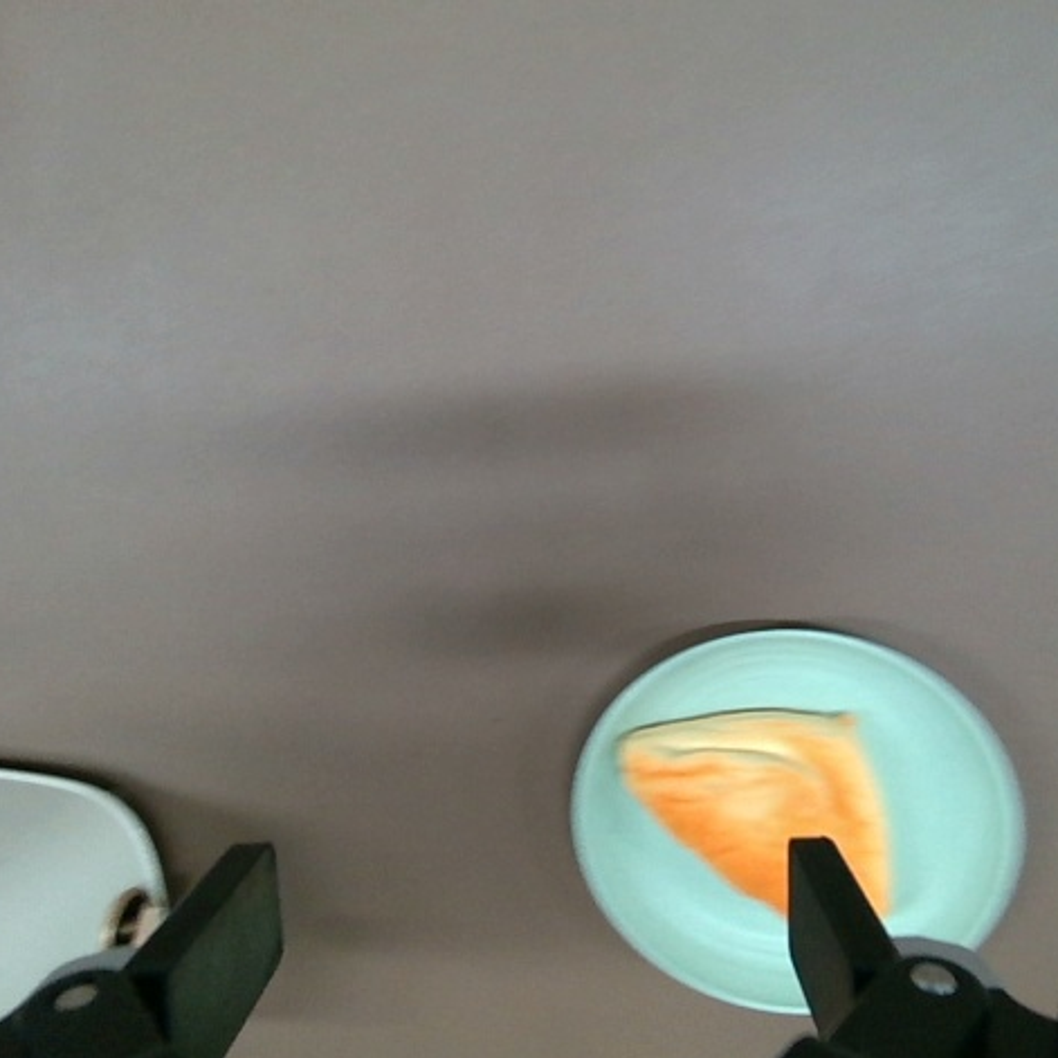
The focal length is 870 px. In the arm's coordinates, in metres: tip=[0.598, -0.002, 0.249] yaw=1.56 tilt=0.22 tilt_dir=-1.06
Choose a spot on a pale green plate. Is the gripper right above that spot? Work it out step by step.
Pale green plate: pixel (942, 769)
Where the gripper would land: (683, 525)
Gap right in the picture ≈ 0.120 m
Gap up in the picture ≈ -0.111 m
Picture right, in the arm's axes = (cos(yaw), sin(yaw)) = (cos(1.56), sin(1.56)) = (0.011, 1.000)
Picture up, in the arm's axes = (-sin(yaw), cos(yaw)) = (-1.000, 0.011)
Move = gap right · picture right + gap up · picture up = 0.120 · (0.011, 1.000) + (-0.111) · (-1.000, 0.011) = (0.112, 0.119) m
Target = tip + move = (0.598, -0.002) + (0.112, 0.119) = (0.710, 0.117) m
Length of the move = √(0.112² + 0.119²) = 0.163 m
Lined up (within 0.02 m)? 0.163 ≥ 0.02, so no
